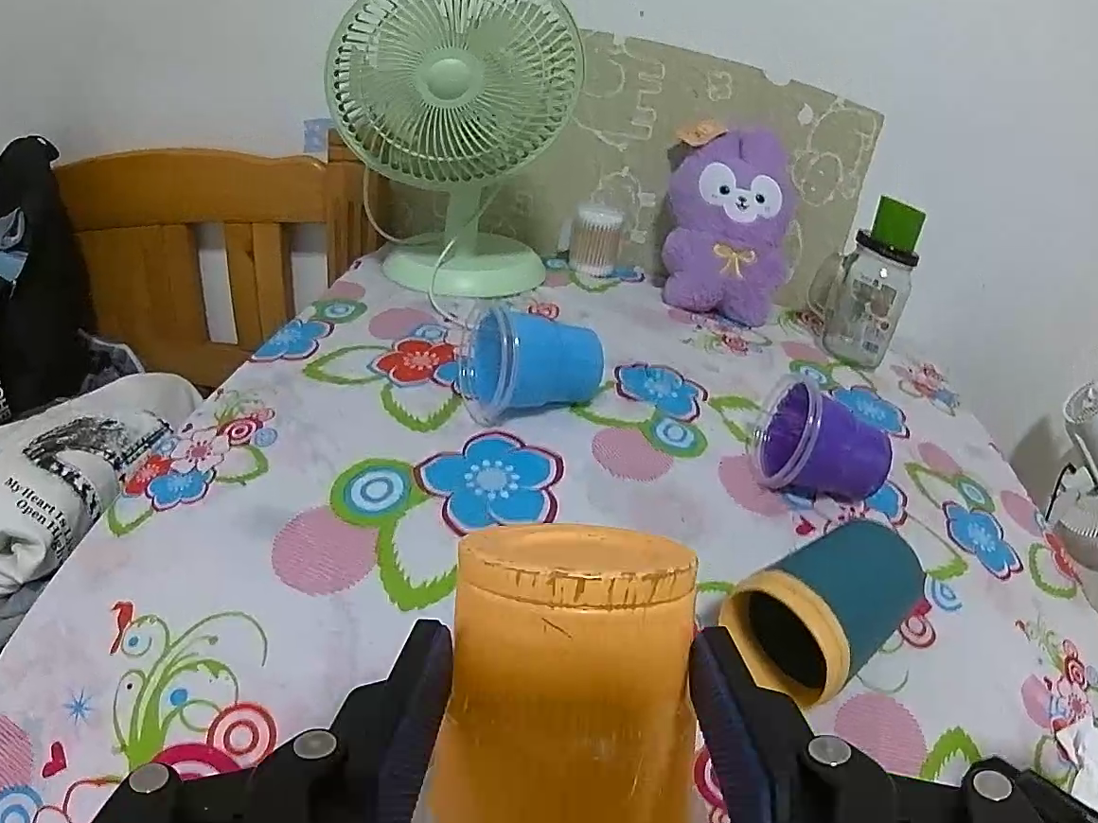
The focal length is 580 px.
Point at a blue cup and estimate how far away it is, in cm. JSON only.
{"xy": [538, 377], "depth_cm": 36.0}
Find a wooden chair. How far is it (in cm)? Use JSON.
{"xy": [183, 250], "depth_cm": 64.1}
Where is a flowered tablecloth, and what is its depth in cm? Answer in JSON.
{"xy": [258, 581], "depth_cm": 25.2}
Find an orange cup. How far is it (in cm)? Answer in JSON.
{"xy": [571, 704], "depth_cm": 10.2}
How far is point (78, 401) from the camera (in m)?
0.503
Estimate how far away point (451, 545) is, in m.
0.293
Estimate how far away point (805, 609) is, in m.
0.217
